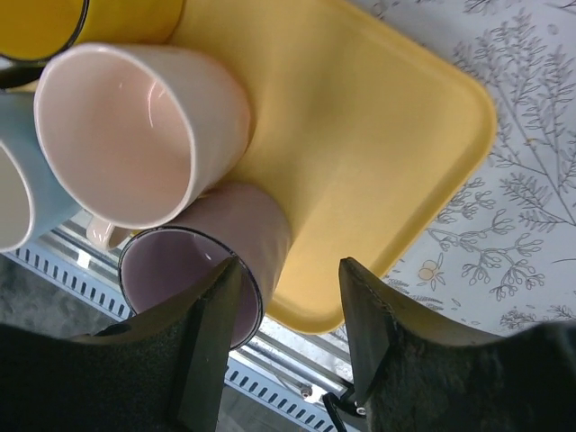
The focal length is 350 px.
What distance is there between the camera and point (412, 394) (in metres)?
0.062

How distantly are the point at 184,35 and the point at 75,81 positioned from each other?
0.081m

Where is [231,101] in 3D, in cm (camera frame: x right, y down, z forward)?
(-3.3, -6.6, 19.4)

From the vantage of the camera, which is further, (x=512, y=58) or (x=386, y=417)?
(x=512, y=58)

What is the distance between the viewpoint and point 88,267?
33.8 cm

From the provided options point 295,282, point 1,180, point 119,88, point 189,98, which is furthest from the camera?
point 295,282

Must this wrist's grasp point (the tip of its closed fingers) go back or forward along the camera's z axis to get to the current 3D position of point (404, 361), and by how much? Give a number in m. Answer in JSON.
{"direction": "back", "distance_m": 0.084}

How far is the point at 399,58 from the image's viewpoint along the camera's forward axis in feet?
0.655

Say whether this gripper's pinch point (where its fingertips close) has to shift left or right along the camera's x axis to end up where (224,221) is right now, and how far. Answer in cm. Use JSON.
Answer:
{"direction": "left", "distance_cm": 3.6}

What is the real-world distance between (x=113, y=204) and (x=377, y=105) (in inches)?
6.38

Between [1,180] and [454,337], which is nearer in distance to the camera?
[454,337]

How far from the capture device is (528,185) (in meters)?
0.216

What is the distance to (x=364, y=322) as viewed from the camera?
102mm

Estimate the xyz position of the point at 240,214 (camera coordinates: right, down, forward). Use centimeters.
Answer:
(-3.0, -0.3, 21.1)

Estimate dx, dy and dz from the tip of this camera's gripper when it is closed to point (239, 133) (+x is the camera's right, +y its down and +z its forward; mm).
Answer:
(-30, -70, 59)

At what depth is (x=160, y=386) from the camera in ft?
0.206

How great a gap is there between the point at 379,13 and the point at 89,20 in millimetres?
147

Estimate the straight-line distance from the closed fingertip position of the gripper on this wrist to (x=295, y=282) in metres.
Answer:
0.139

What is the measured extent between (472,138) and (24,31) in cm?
23.5

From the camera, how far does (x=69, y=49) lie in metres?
0.151

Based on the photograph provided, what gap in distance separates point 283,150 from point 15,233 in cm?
16.3

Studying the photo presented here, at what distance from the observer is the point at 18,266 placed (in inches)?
14.25

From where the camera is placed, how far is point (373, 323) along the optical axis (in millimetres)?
90

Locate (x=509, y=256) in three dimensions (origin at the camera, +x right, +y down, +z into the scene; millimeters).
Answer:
(149, 24, 237)

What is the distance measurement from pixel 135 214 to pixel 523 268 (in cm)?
25.0

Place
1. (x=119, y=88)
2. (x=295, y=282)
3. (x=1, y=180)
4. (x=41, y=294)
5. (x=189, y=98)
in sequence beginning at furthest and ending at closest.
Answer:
(x=41, y=294) → (x=295, y=282) → (x=119, y=88) → (x=1, y=180) → (x=189, y=98)

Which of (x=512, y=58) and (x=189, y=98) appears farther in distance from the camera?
(x=512, y=58)
